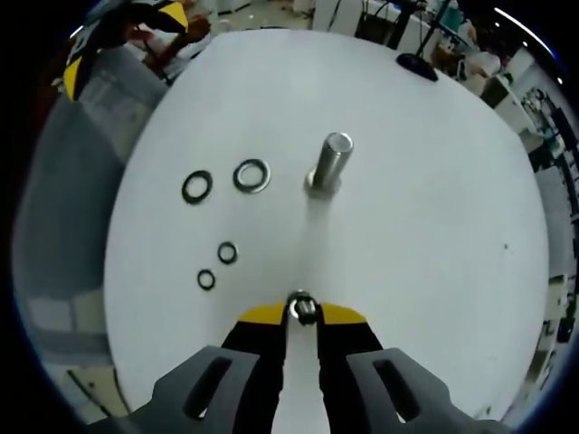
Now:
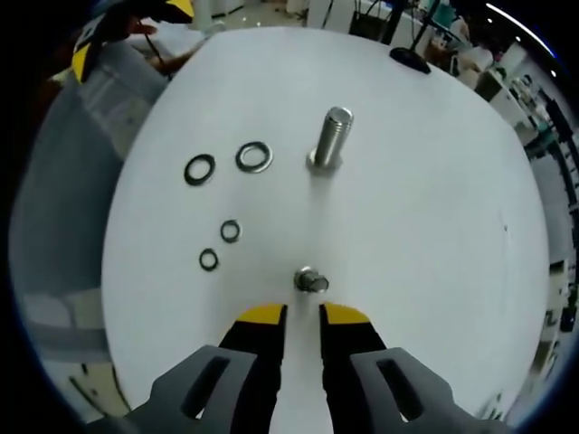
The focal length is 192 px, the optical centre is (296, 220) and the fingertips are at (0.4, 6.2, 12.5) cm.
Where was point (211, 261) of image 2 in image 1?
[208, 281]
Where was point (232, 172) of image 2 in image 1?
[230, 191]
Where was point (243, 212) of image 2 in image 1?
[240, 233]
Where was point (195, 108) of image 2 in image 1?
[194, 119]
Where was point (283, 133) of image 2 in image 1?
[282, 150]
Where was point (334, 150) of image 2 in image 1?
[333, 175]
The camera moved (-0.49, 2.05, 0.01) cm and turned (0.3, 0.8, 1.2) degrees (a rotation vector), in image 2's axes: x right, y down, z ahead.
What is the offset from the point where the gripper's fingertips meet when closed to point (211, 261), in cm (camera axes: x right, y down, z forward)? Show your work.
In image 1: (208, 281)
Lens distortion: too large to triangulate
Estimated depth ≈ 14.6 cm
Right of the camera ≈ -7.0 cm
Down from the camera ≈ 3.4 cm
From the fingertips = (right, down, depth) − fingertips = (-7.0, 3.4, 14.6) − (0.4, 6.2, 12.5) = (-7.4, -2.8, 2.1) cm
Is that point where the fingertips would close? no
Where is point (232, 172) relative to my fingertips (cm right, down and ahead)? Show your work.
In image 1: (230, 191)
Lens distortion: too large to triangulate
Estimated depth ≈ 16.8 cm
Right of the camera ≈ -5.9 cm
Down from the camera ≈ -4.5 cm
From the fingertips = (right, down, depth) − fingertips = (-5.9, -4.5, 16.8) − (0.4, 6.2, 12.5) = (-6.3, -10.7, 4.3) cm
Is that point where the fingertips would close? no
